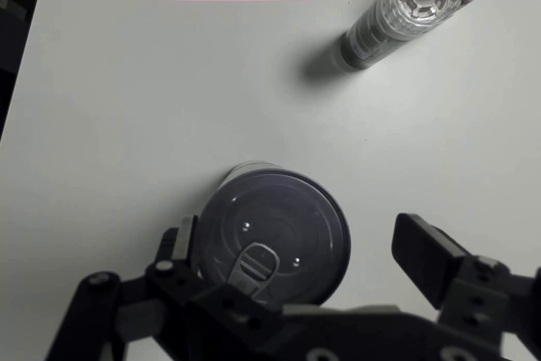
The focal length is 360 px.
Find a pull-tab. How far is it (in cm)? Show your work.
Location: (254, 269)
Opposite edges: (237, 258), (271, 279)
Span in pixels = sqrt((271 - 237)^2 + (279 - 258)^2) = 40 px
Physical span: about 1.9 cm
Depth = focal length * physical span / span in pixels = 360 * 1.9 / 40 = 17.1 cm
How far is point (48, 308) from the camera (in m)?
0.40
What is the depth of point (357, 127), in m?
0.37
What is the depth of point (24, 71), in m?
0.38
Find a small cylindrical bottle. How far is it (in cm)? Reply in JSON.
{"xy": [395, 20], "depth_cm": 24.5}
